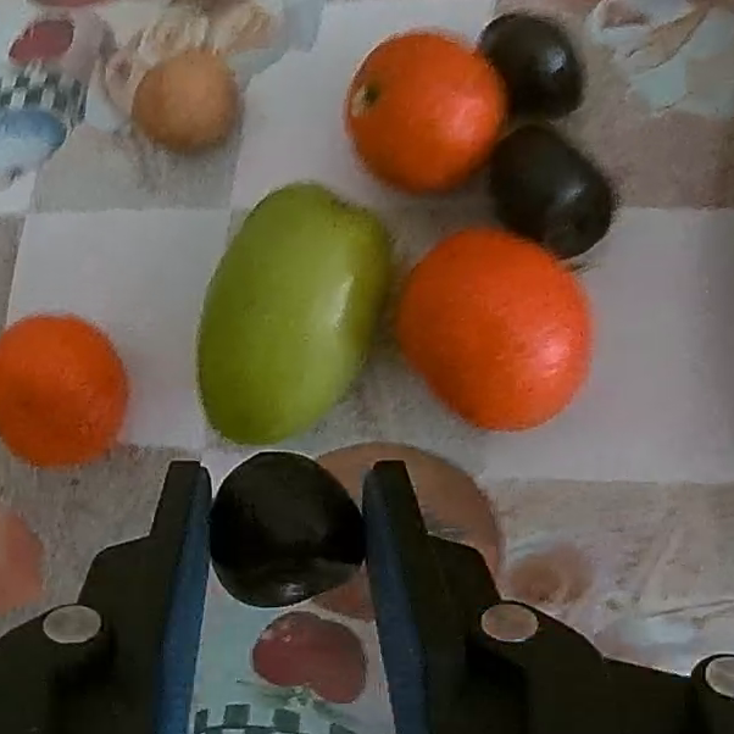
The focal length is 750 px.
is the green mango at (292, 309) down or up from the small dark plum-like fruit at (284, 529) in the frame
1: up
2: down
1
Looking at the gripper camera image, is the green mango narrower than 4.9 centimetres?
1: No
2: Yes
2
